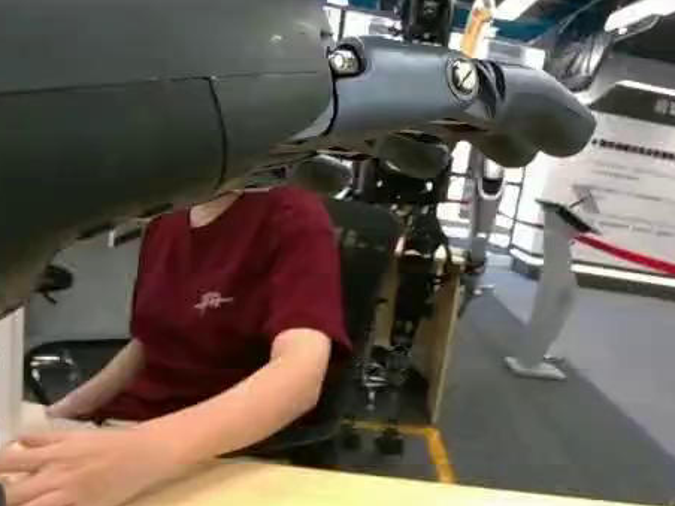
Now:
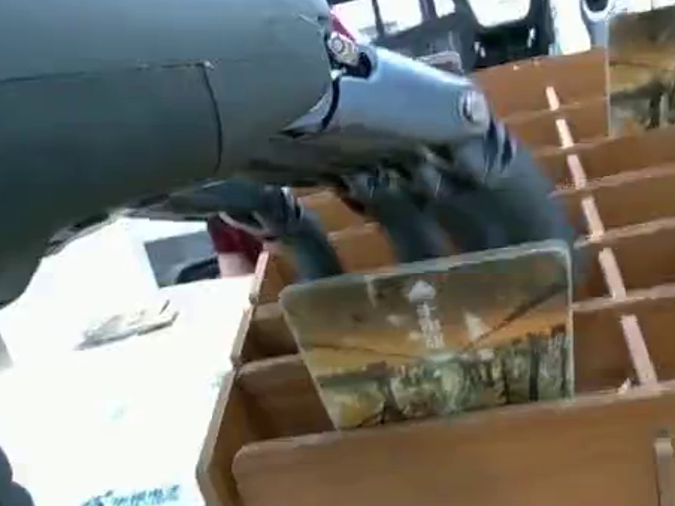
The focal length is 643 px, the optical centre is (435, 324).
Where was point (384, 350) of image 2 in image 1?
out of view
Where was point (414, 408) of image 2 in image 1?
out of view
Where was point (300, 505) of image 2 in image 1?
out of view
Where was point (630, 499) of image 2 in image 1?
out of view
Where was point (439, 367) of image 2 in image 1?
out of view
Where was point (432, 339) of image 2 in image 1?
out of view
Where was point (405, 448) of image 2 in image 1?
out of view
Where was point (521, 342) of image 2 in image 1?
out of view
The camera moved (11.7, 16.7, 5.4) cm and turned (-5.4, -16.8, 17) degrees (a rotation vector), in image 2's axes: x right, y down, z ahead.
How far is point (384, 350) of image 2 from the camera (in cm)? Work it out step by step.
In image 1: out of view, so can't triangulate
Estimated depth ≈ 12.6 cm
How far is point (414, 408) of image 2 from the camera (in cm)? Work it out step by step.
In image 1: out of view, so can't triangulate
Estimated depth ≈ 13.7 cm
